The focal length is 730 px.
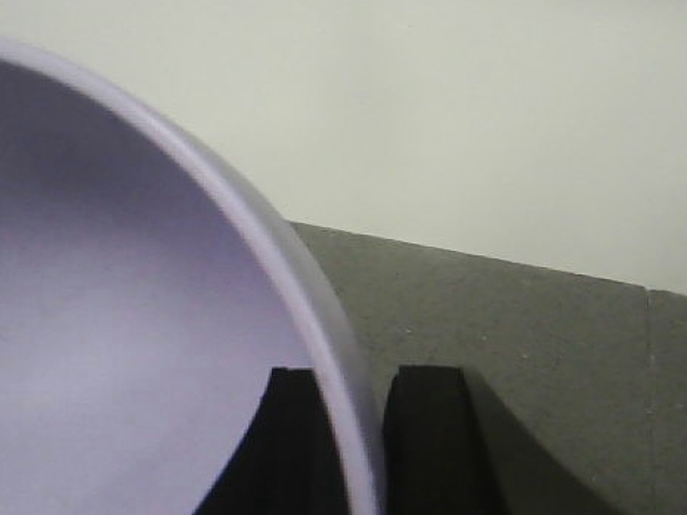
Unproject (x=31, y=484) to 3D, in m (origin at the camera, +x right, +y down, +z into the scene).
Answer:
(-0.065, 0.048, 0.159)

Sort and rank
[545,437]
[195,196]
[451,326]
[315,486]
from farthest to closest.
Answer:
[451,326]
[545,437]
[195,196]
[315,486]

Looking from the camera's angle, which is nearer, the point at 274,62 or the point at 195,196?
the point at 195,196

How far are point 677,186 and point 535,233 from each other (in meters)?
0.125

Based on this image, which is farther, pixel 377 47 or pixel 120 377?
pixel 377 47

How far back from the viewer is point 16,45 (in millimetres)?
106

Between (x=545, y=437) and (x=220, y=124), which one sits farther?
(x=220, y=124)

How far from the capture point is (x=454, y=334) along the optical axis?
0.577 metres

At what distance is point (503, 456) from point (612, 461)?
0.420 meters

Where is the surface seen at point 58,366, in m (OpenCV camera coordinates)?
(-0.060, 0.023, 0.158)

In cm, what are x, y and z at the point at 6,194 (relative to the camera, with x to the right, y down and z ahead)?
(-6.2, -1.2, 13.9)

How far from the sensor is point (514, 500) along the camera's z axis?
0.250ft

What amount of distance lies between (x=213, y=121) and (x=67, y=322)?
59.0 centimetres

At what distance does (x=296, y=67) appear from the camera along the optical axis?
2.180 feet

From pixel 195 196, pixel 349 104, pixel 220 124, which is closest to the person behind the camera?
pixel 195 196

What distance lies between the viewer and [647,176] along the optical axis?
0.599 m

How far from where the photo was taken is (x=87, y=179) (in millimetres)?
134

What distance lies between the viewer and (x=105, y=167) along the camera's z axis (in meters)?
0.130

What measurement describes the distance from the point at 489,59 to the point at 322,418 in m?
0.552

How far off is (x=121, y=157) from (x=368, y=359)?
1.435 feet

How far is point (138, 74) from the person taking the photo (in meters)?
0.726

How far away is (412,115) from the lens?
64.7 cm

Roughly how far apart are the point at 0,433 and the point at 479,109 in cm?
52.7
